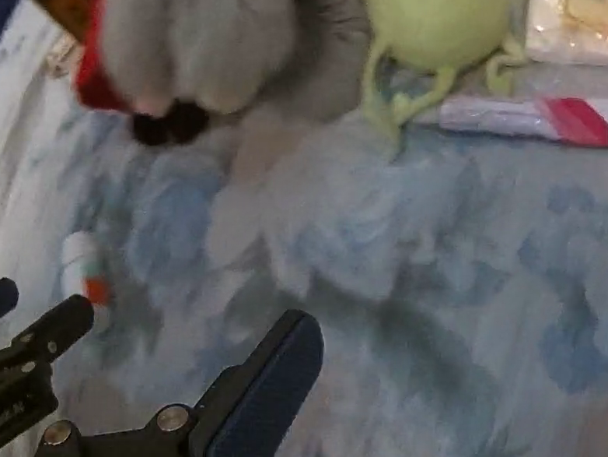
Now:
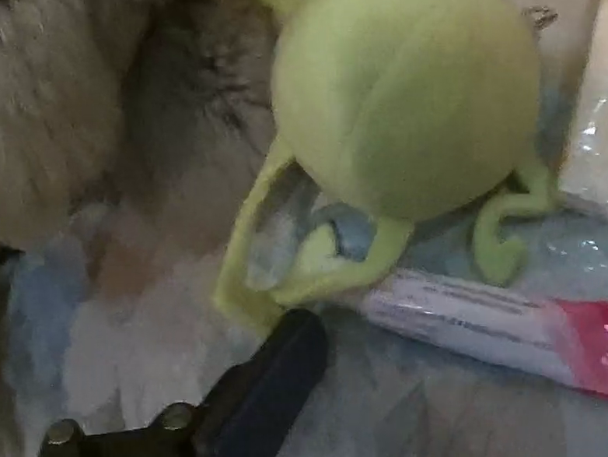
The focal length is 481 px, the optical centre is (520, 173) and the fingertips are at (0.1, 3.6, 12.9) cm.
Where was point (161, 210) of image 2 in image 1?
[300, 94]
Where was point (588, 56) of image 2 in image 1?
out of view
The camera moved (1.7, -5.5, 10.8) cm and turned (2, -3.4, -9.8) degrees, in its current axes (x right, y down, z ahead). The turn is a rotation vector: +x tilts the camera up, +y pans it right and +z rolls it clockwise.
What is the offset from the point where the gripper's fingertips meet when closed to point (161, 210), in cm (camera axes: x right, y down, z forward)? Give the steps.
In image 1: (300, 94)
Lens distortion: too large to triangulate
Estimated depth ≈ 12.5 cm
Right of the camera ≈ -11.7 cm
Down from the camera ≈ 1.2 cm
From the fingertips = (right, down, depth) - fingertips = (-11.7, 1.2, 12.5) - (0.1, 3.6, 12.9) = (-11.8, -2.4, -0.4) cm
If I closed now, would that point be between the fingertips? no
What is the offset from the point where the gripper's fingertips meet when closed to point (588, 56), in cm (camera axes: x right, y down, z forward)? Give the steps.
In image 1: out of view, so can't triangulate
Estimated depth ≈ 13.6 cm
Right of the camera = (x - centre x) · depth / focal length = (588 - 520) · 13.6 / 481 = 1.9 cm
Down from the camera = (y - centre y) · depth / focal length = (56 - 173) · 13.6 / 481 = -3.3 cm
From the fingertips = (right, down, depth) - fingertips = (1.9, -3.3, 13.6) - (0.1, 3.6, 12.9) = (1.8, -6.9, 0.7) cm
If I closed now, would that point be between the fingertips? no
